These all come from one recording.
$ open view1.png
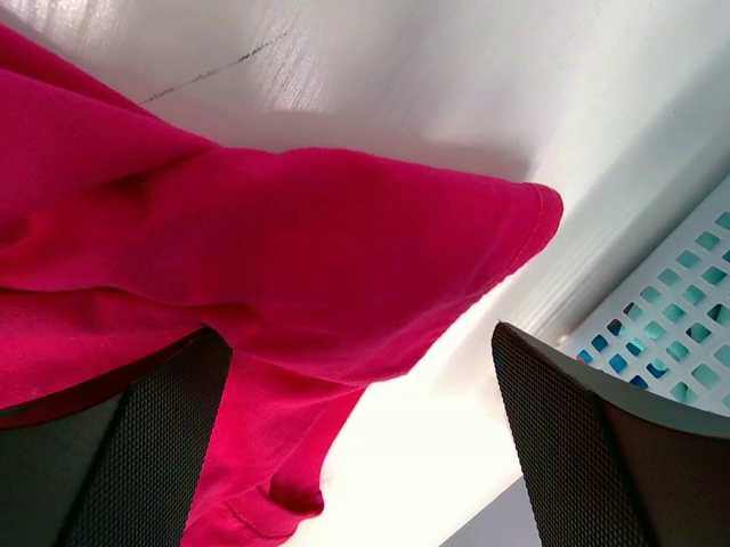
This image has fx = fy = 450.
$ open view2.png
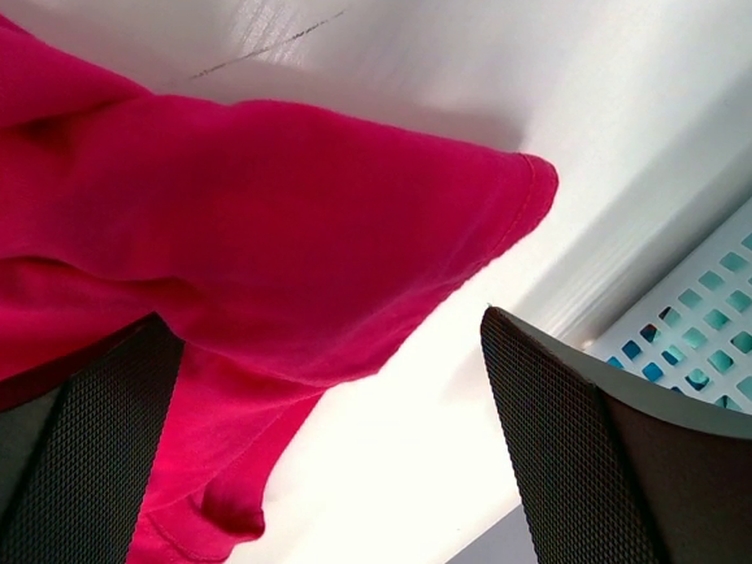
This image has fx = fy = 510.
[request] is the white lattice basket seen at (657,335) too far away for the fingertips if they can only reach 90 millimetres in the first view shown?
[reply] Yes.
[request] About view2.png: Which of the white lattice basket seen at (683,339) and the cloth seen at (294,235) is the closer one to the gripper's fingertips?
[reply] The cloth.
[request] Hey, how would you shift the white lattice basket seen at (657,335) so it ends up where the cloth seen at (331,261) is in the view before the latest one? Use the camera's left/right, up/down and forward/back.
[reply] 133 millimetres to the left, 30 millimetres up and 60 millimetres back.
